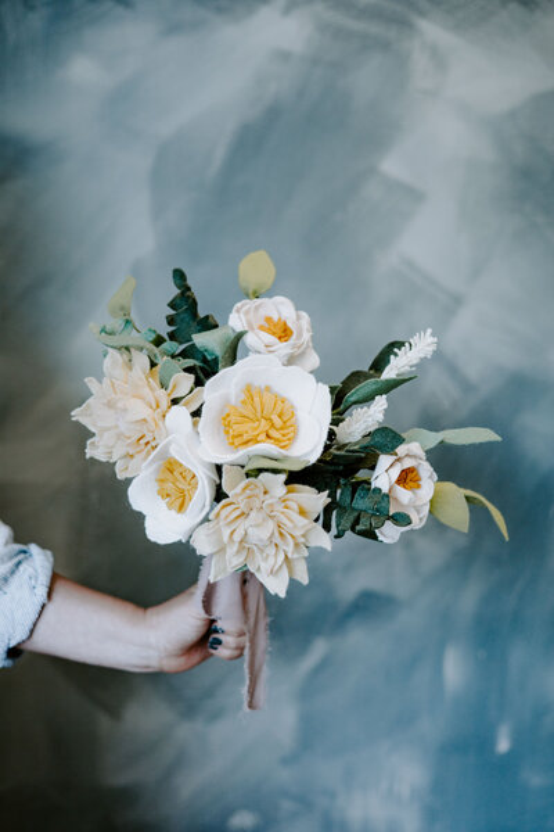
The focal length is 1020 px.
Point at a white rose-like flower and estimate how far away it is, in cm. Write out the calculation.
Pixel: (175, 483)
Edges: (165, 542), (184, 408)
Span in pixels = √((184 - 165)² + (542 - 408)²) = 135 px
Physical span ≈ 10.9 cm
Distance = focal length · physical span / span in pixels = 1020 · 10.9 / 135 = 82.4 cm
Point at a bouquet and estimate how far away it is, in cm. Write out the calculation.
Pixel: (259, 443)
Edges: (93, 326), (504, 534)
Span in pixels = √((504 - 93)² + (534 - 326)²) = 461 px
Physical span ≈ 37.3 cm
Distance = focal length · physical span / span in pixels = 1020 · 37.3 / 461 = 82.5 cm
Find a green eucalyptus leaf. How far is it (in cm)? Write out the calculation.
Pixel: (450, 436)
Edges: (405, 437), (500, 437)
Span in pixels = 500 - 405 = 95 px
Physical span ≈ 8.0 cm
Distance = focal length · physical span / span in pixels = 1020 · 8.0 / 95 = 85.9 cm
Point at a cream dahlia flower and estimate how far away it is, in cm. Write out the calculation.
Pixel: (263, 529)
Edges: (191, 538), (320, 526)
Span in pixels = √((320 - 191)² + (538 - 526)²) = 130 px
Physical span ≈ 10.2 cm
Distance = focal length · physical span / span in pixels = 1020 · 10.2 / 130 = 80.0 cm
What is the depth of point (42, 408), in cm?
113.4
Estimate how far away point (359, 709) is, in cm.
120.7
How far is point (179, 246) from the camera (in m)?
1.140
